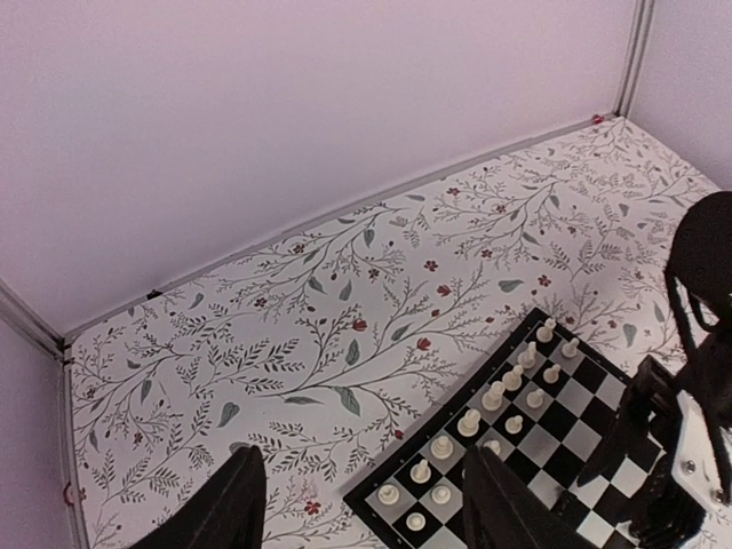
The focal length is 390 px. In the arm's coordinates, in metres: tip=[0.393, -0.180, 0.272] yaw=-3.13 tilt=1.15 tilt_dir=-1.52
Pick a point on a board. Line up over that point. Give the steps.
Board: at (547, 454)
Going straight down, the gripper lands at: (390, 519)
Error right in the image ≈ 0.145 m
Error up in the image ≈ 0.043 m
Image right, in the arm's axes = (cos(yaw), sin(yaw)) = (cos(-3.13), sin(-3.13)) = (-1.000, -0.012)
Image up, in the arm's axes = (-sin(yaw), cos(yaw)) = (0.012, -1.000)
Move = error right · image right + error up · image up = 0.145 · (-1.000, -0.012) + 0.043 · (0.012, -1.000) = (-0.144, -0.045) m
Target = tip + move = (0.393, -0.180) + (-0.144, -0.045) = (0.249, -0.225) m
Distance to move = √((-0.144)² + (-0.045)²) = 0.151 m
Already lined up (within 0.02 m)? 0.151 ≥ 0.02, so no
